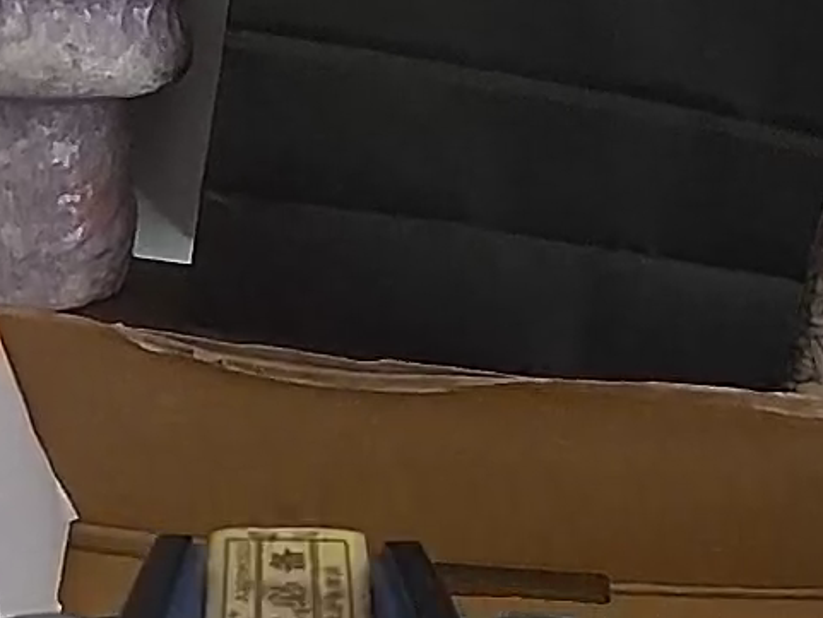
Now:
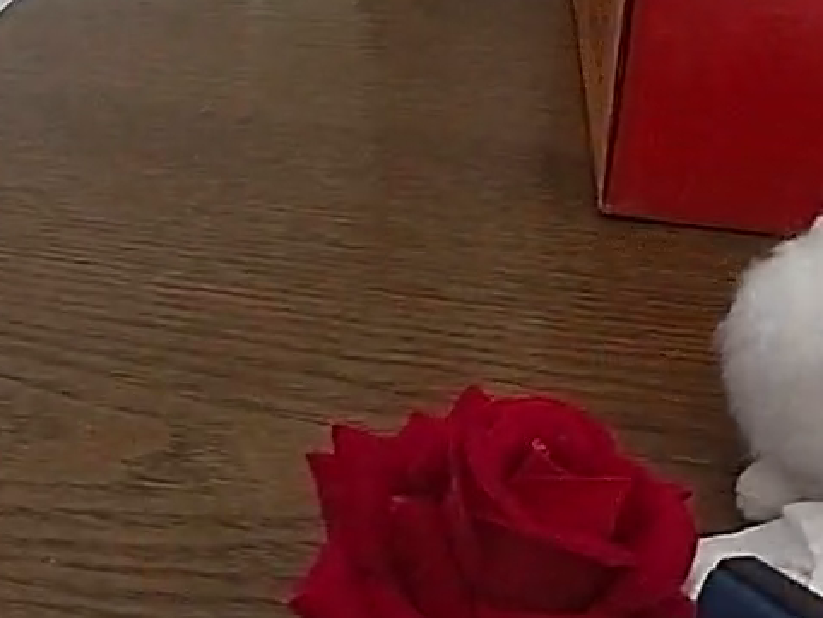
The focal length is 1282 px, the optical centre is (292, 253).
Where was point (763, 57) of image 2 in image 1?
out of view
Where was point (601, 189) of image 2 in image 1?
out of view
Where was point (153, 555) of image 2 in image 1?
out of view
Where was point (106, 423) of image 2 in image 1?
out of view
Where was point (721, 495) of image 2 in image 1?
out of view
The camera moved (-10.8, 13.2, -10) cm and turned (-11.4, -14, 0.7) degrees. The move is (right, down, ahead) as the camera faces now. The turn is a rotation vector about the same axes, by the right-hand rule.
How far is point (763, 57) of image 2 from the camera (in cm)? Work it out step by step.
Match in image 1: out of view, so can't triangulate
Estimated depth ≈ 26.1 cm
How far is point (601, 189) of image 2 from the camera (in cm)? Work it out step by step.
Match in image 1: out of view, so can't triangulate
Estimated depth ≈ 29.4 cm
